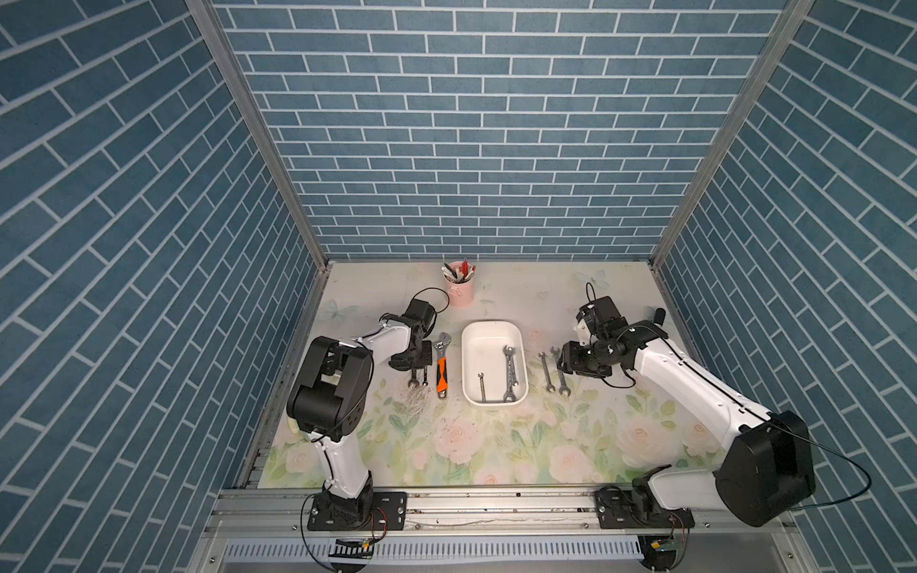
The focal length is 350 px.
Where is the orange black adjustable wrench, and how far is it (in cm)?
(444, 339), 101.9 cm
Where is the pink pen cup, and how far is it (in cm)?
(456, 294), 104.5 cm
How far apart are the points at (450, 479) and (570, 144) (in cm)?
88.9
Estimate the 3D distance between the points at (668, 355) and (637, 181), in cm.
66.4
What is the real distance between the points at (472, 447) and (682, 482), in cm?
44.0
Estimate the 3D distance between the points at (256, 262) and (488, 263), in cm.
69.2
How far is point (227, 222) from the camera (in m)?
0.795
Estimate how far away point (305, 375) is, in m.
0.513
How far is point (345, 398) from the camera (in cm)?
49.7
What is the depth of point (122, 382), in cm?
55.6
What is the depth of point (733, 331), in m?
0.906
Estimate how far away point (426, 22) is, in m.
0.733
